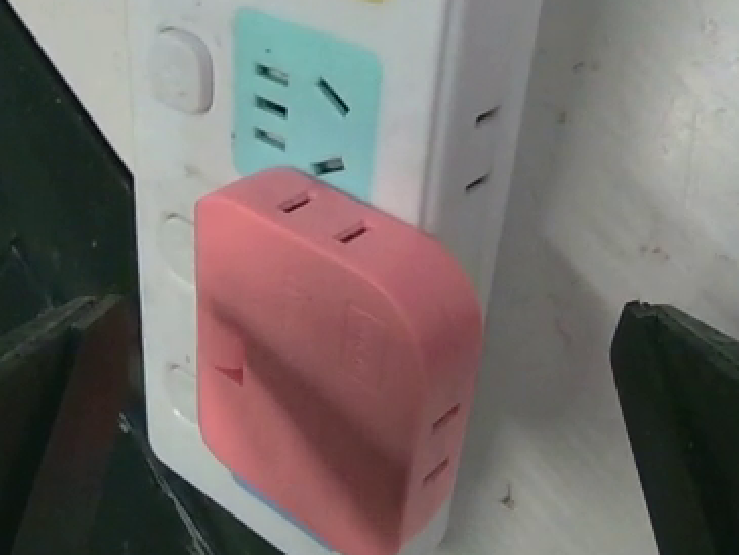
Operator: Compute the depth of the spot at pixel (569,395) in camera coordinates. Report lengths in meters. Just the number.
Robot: 0.195
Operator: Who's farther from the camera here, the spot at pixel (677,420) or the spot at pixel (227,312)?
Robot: spot at pixel (227,312)
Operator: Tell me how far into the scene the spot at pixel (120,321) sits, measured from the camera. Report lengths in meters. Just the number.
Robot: 0.150
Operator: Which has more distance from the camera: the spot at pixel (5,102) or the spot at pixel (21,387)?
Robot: spot at pixel (5,102)
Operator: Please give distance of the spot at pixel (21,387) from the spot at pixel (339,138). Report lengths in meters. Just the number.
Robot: 0.069
